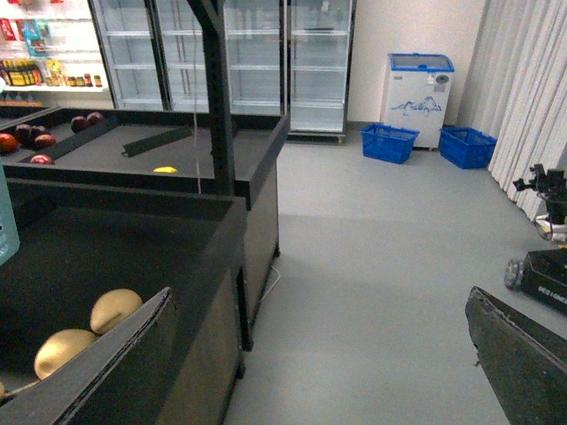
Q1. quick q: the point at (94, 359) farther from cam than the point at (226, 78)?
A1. no

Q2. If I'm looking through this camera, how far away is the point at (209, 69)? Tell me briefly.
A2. Looks like 969 mm.

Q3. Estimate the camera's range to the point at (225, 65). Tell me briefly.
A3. 962 mm.

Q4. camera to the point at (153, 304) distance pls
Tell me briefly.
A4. Somewhere near 89 mm.

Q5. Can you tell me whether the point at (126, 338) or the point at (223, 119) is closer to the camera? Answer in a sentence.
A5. The point at (126, 338) is closest.

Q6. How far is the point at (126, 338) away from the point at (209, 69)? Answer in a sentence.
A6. I'd say 1007 mm.

